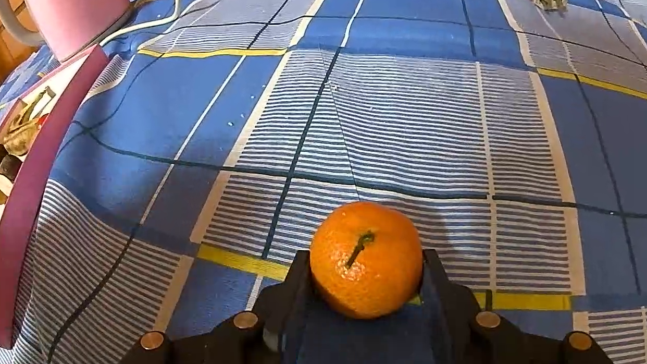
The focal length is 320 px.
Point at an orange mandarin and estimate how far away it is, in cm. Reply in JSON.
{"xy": [366, 261], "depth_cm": 9.6}
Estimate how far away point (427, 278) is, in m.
0.100
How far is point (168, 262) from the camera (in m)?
0.124
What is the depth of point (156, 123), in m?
0.182
